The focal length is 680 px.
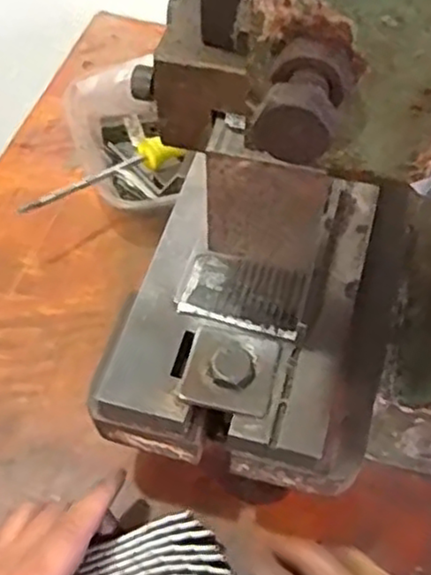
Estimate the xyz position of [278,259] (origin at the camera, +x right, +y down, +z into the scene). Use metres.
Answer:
(0.025, -0.011, 0.274)

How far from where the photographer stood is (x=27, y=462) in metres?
0.382

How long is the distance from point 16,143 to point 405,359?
0.350 meters

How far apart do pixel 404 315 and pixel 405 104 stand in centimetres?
19.7

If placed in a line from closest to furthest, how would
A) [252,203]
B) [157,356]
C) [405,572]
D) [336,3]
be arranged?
[336,3] < [252,203] < [157,356] < [405,572]

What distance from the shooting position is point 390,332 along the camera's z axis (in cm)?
33.9

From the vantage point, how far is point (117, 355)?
0.309 m

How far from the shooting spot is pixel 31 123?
0.545 m

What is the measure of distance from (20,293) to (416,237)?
0.823 feet

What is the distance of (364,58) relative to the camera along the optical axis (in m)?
0.158

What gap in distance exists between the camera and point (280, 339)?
31.4cm

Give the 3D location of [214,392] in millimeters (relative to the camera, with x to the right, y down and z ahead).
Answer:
(-1, 46, 297)

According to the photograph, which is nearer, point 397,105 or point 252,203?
point 397,105

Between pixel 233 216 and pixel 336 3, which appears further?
pixel 233 216

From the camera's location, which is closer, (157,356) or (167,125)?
(167,125)

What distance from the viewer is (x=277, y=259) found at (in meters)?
0.274

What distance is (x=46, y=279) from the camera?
1.500 feet

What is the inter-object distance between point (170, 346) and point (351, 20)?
0.190 m

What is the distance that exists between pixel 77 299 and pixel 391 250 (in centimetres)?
20.3

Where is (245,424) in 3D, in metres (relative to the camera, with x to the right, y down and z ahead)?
(0.013, 0.059, 0.291)

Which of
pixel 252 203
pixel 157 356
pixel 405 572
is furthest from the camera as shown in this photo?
pixel 405 572

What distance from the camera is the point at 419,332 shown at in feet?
1.111

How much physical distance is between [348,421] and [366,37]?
0.658 ft
